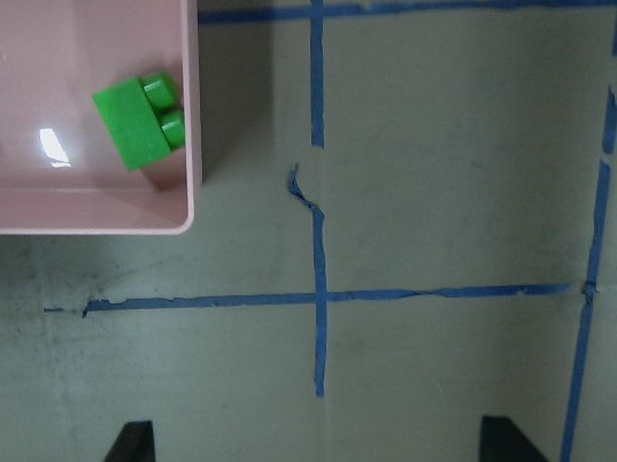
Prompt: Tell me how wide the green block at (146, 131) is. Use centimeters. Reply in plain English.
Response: The width across the green block at (146, 131) works out to 5.3 centimeters.

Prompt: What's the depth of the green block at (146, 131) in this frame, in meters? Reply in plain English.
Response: The camera sees the green block at (146, 131) at a depth of 0.404 meters.

